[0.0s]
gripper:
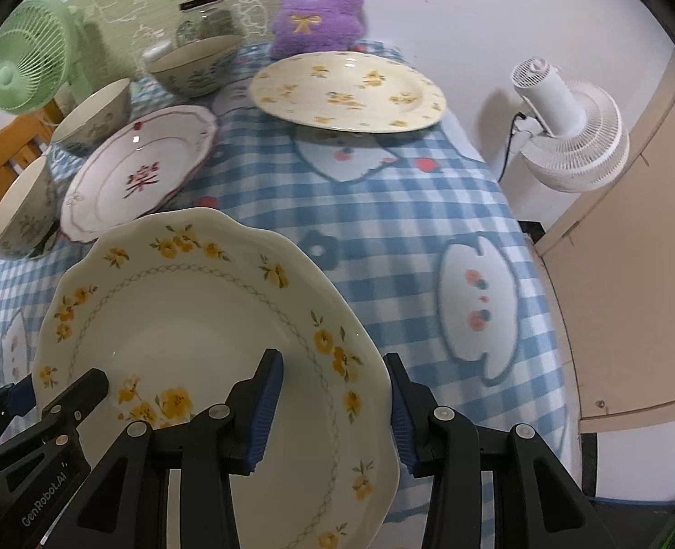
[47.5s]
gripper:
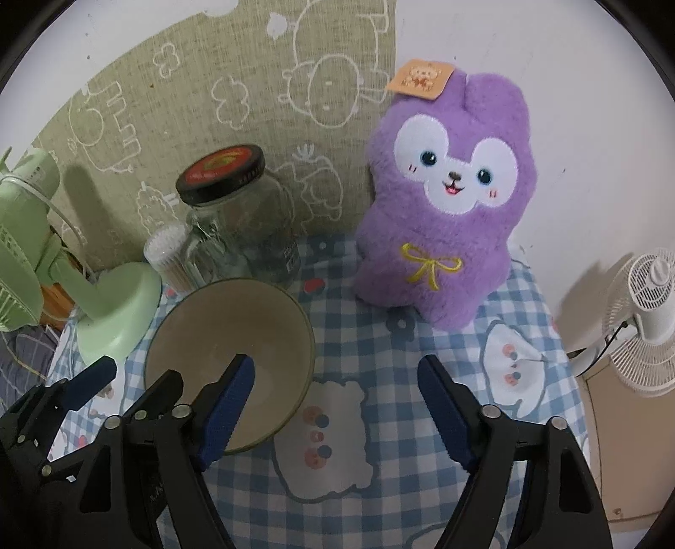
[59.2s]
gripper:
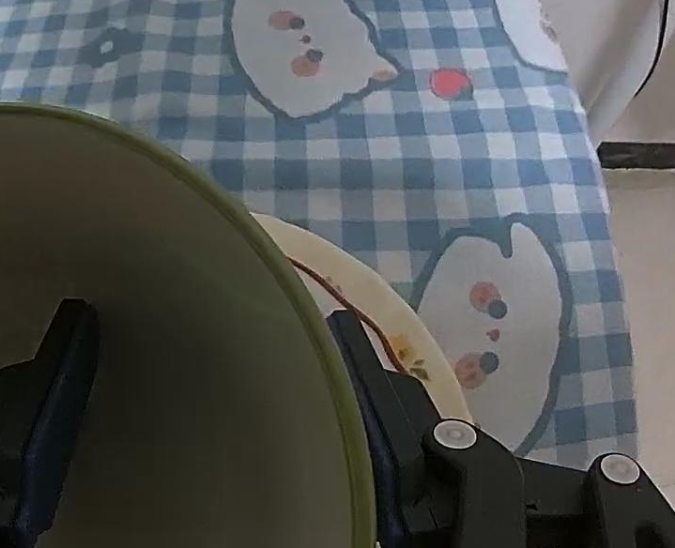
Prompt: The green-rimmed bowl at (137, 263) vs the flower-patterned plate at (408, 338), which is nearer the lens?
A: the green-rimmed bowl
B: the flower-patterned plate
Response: A

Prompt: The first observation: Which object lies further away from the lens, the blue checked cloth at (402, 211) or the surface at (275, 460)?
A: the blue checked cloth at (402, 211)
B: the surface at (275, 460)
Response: A

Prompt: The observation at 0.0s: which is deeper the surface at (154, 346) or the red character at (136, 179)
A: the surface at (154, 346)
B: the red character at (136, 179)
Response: B

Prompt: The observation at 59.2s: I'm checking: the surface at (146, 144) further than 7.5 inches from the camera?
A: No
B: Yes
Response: A

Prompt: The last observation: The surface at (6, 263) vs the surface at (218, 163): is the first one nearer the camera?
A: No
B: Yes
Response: B

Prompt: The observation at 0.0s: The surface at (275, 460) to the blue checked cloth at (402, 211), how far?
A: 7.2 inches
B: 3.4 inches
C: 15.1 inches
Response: A

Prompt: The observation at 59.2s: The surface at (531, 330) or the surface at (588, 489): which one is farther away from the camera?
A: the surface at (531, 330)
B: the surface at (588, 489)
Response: A

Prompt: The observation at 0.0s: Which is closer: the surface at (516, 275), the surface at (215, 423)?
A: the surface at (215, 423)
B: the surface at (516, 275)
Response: A

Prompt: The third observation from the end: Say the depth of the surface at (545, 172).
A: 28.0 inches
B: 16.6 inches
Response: B

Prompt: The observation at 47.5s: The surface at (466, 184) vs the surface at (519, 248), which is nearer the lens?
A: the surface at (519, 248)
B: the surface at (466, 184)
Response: B

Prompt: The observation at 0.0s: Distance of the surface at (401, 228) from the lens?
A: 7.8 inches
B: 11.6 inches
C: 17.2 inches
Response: A

